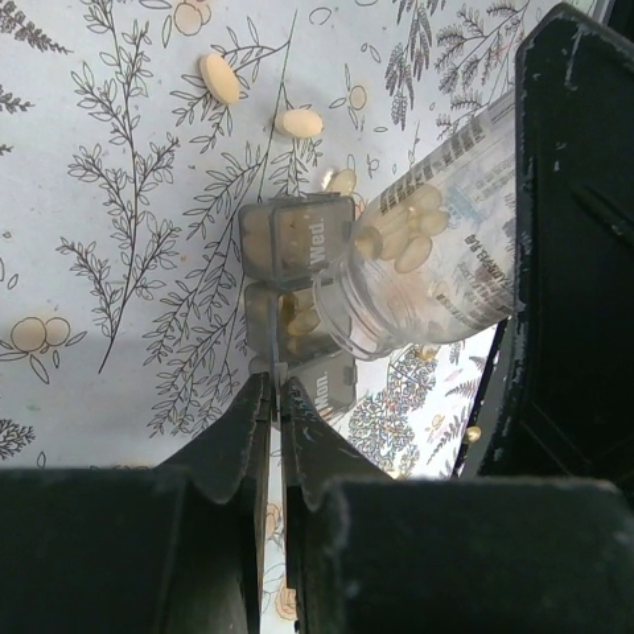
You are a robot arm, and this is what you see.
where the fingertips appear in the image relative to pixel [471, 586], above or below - above
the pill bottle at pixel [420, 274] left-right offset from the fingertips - right by 39 mm
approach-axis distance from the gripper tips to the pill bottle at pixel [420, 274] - 17 mm
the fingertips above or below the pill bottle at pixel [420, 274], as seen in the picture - below
